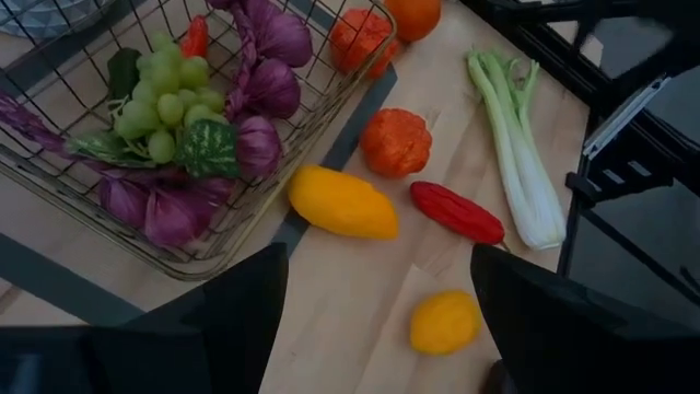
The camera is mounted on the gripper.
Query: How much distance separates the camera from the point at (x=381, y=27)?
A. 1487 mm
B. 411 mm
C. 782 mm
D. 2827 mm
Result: B
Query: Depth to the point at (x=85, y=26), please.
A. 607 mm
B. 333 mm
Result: B
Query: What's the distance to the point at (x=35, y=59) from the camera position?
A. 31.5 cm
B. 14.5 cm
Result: A
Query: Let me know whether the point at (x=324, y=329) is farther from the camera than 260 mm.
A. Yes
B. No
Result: A
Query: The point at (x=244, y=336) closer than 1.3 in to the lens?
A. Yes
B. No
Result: B
